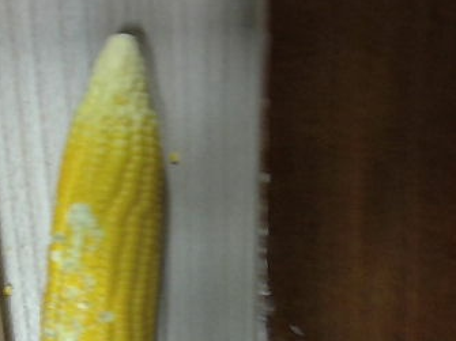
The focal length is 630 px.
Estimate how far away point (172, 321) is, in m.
0.32
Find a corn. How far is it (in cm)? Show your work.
Position in the image: (105, 252)
Edges: (51, 241), (160, 250)
Size in the image = sqrt((160 - 51)^2 + (250 - 241)^2) = 109 px
Physical size: about 4.7 cm
Distance from the camera = focal length * physical size / size in the image = 630 * 4.7 / 109 = 27.2 cm
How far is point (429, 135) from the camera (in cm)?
20.6
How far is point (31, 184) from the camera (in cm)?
30.5
